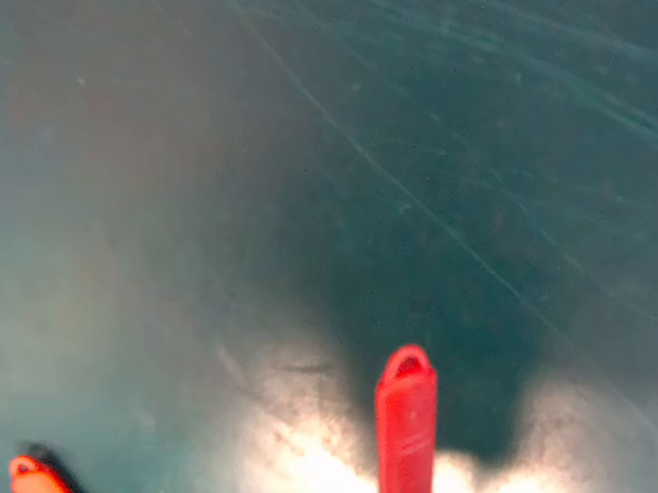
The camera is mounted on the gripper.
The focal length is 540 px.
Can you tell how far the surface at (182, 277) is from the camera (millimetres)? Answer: 103
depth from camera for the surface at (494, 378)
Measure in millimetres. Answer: 96
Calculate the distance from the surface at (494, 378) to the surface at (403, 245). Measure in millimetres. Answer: 29
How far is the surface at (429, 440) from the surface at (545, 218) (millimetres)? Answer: 42
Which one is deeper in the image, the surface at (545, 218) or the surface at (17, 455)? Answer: surface at (17, 455)
